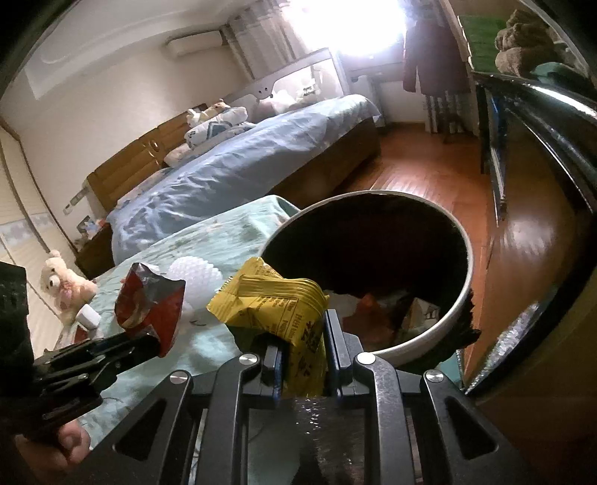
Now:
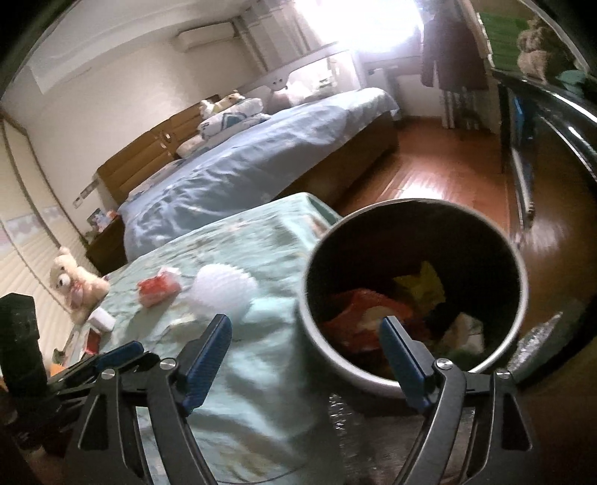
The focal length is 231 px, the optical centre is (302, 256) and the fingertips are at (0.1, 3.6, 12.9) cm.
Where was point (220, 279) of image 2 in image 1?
[188, 269]
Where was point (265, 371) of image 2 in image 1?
[223, 350]
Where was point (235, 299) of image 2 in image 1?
[201, 287]
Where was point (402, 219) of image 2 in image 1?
[358, 212]
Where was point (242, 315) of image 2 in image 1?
[208, 303]
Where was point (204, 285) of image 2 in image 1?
[174, 275]
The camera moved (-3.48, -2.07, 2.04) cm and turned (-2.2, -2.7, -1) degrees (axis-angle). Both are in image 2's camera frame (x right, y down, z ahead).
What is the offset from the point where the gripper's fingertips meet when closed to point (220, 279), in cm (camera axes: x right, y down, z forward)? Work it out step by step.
In image 1: (188, 269)
Lens distortion: small
With the camera's turn undone = (188, 269) rotated by (2.2, 2.7, 1) degrees = (201, 258)
Disparity in y = 258 - 279 = -21 px
Pixels from centre = 258 - 256 = 2 px
Depth = (focal length * move down - pixels from centre * move ahead) / disparity = (231 * (-2.07) - 2 * 2.04) / (-21) = (-478.17 - 4.08) / (-21) = -482.25 / (-21) = 23.0 cm
Right of the camera ~ -8.6 cm
Down from the camera ~ 2.5 cm
From the fingertips = (right, down, depth) - fingertips = (-8.6, 2.5, 23.0) - (0.1, 3.6, 12.9) = (-8.7, -1.1, 10.1) cm
If I closed now, would that point be between the fingertips? no
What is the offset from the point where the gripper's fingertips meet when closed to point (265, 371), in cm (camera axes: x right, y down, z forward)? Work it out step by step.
In image 1: (223, 350)
Lens distortion: large, but it has little effect on this depth
With the camera's turn undone = (223, 350) rotated by (2.2, 2.7, 1) degrees = (235, 337)
Disparity in y = 337 - 371 = -34 px
Pixels from centre = 337 - 256 = 81 px
Depth = (focal length * move down - pixels from centre * move ahead) / disparity = (231 * (-2.07) - 81 * 2.04) / (-34) = (-478.17 - 165.24) / (-34) = -643.41 / (-34) = 18.9 cm
Right of the camera ~ -3.4 cm
Down from the camera ~ 10.4 cm
From the fingertips = (right, down, depth) - fingertips = (-3.4, 10.4, 18.9) - (0.1, 3.6, 12.9) = (-3.5, 6.8, 6.0) cm
If I closed now, would that point be between the fingertips? no
